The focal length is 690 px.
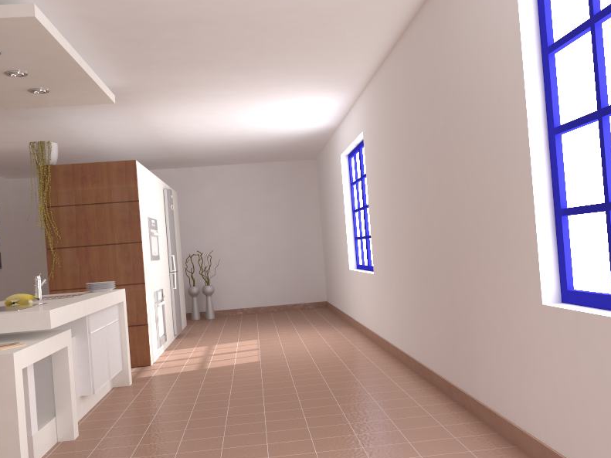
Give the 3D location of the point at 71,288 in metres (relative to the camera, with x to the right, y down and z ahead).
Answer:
(-2.24, 0.57, 6.59)

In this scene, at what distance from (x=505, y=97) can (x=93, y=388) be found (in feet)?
10.6

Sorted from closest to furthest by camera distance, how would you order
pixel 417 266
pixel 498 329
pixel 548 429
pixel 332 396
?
pixel 548 429 < pixel 498 329 < pixel 332 396 < pixel 417 266

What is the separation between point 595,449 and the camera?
2.48 metres

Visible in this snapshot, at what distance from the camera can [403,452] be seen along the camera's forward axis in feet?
10.8

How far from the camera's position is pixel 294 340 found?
7.66 m

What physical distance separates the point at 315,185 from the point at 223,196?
1548 millimetres

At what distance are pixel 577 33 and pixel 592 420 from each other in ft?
4.74

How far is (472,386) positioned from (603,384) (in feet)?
5.08

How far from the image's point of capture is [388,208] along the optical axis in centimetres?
586

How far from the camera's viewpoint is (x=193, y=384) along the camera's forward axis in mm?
5496

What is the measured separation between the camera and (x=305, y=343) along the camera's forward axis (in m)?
7.34

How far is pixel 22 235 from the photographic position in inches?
439

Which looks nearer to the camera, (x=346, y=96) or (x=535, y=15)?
(x=535, y=15)

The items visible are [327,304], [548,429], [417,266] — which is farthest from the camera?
[327,304]

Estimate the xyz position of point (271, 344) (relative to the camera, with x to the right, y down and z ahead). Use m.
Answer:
(-0.37, 1.26, 7.49)

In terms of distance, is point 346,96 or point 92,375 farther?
point 346,96

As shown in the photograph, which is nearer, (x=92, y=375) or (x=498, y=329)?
(x=498, y=329)

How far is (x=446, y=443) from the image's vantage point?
3.37 meters

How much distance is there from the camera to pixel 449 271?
4.18 m

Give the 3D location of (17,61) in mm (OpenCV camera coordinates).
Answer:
(-1848, -1075, 4443)

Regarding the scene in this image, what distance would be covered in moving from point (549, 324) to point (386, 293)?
3.46m

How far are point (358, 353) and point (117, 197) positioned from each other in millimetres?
2744
